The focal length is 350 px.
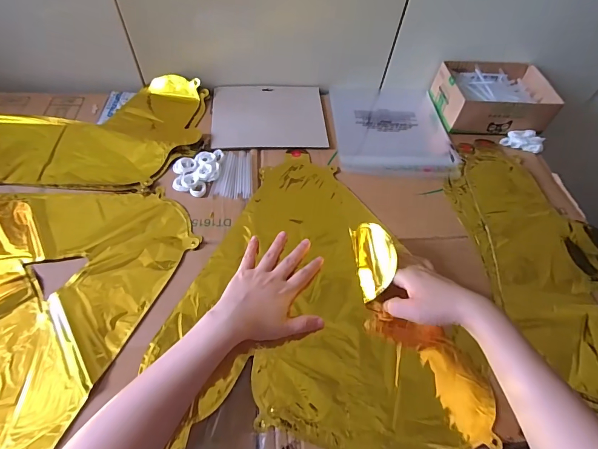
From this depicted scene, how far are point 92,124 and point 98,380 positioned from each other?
1.363 feet

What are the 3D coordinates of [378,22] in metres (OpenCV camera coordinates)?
(0.149, -0.381, 0.642)

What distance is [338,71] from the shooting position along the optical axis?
0.680 metres

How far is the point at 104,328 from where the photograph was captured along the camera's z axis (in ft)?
1.371

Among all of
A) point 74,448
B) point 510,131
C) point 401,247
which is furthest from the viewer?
point 510,131

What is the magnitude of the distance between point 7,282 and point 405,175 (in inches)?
22.59

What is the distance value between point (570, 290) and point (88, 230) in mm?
657

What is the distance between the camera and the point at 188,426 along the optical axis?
1.249 ft

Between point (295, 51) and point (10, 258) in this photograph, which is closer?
point (10, 258)

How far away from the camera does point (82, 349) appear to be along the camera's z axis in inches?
15.89

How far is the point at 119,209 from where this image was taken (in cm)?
50.0

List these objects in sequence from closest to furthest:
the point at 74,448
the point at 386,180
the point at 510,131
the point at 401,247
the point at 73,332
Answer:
1. the point at 74,448
2. the point at 73,332
3. the point at 401,247
4. the point at 386,180
5. the point at 510,131

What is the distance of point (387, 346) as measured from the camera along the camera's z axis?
436mm

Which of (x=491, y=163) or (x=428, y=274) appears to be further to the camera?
(x=491, y=163)

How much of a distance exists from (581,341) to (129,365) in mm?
548

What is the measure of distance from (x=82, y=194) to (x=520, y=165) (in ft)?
2.329

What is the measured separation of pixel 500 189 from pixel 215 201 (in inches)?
17.78

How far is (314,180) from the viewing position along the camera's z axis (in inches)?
21.72

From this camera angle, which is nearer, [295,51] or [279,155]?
[279,155]

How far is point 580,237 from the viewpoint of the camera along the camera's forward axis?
536 millimetres

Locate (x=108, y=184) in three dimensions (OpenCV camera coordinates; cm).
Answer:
(-28.9, -6.2, 52.4)

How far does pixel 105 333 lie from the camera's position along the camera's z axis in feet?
1.365

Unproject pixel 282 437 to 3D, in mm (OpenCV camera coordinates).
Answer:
(-18, 222, 384)
